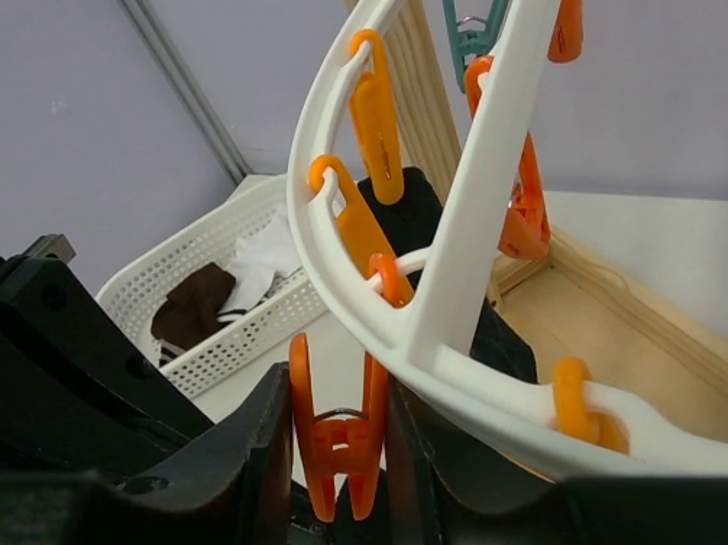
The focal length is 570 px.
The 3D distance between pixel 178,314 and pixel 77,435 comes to 63 cm.
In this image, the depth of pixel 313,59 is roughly 77 cm.
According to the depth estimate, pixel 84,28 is 79 cm from the camera.
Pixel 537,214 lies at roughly 18 cm from the camera.
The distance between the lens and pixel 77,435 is 15 cm.
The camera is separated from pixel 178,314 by 75 cm.
